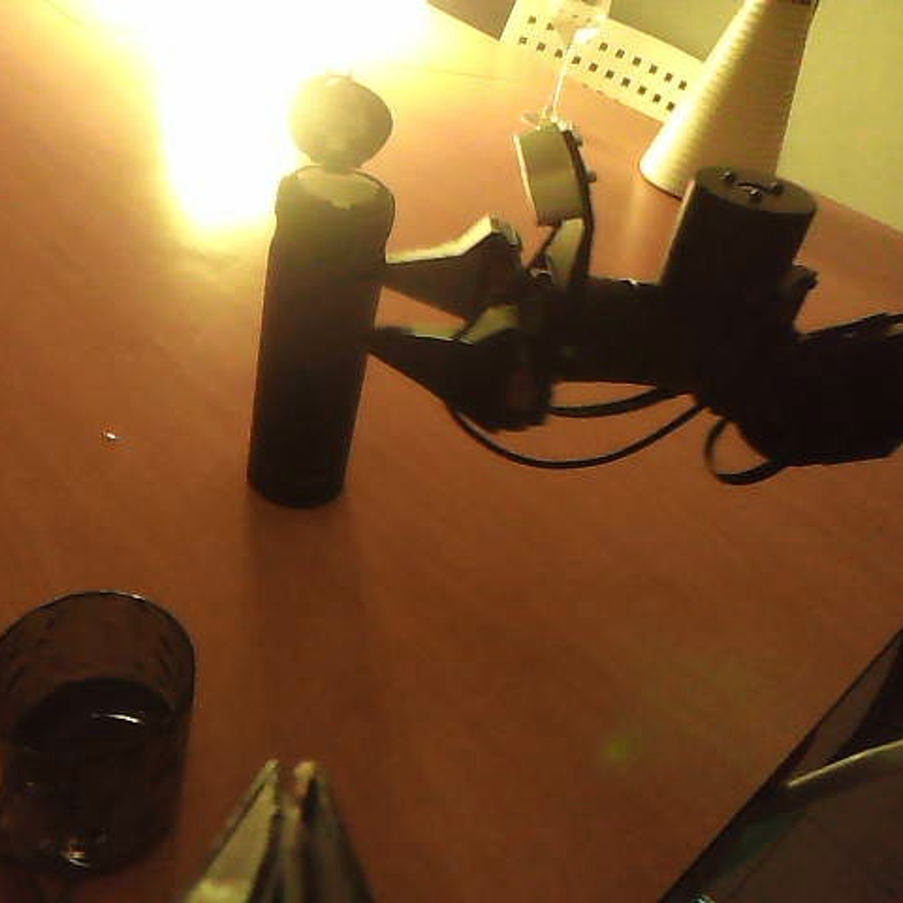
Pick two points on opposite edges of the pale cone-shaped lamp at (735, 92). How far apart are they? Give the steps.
Physical span ≈ 11.6 cm
Edges: (703, 71), (784, 125)
Span in pixels = √((784 - 703)² + (125 - 71)²) = 97 px
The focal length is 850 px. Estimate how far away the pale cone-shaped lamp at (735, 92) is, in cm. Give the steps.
Depth = focal length × physical span / span in pixels = 850 × 11.6 / 97 = 101.6 cm
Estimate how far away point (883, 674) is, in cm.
56.4
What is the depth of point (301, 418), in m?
0.504
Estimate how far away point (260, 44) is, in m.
1.270
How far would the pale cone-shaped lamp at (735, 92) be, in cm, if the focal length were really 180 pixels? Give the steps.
Depth = focal length × physical span / span in pixels = 180 × 11.6 / 97 = 21.5 cm
